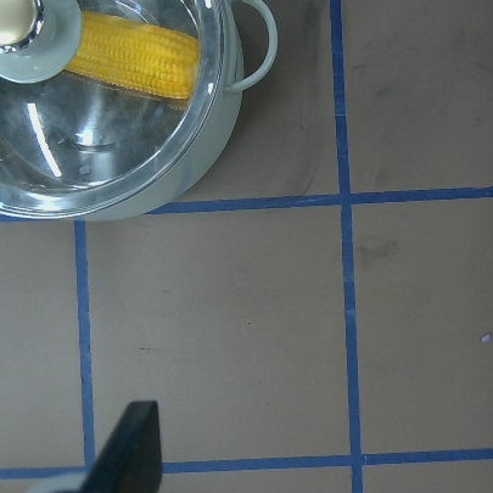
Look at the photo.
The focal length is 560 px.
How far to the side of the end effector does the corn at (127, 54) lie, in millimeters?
132 left
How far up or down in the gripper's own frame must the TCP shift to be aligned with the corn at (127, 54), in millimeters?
144 up
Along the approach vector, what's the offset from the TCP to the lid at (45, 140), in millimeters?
295
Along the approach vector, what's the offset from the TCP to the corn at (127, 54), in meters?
0.278
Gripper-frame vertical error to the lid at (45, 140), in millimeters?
79 up
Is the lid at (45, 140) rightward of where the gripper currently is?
no
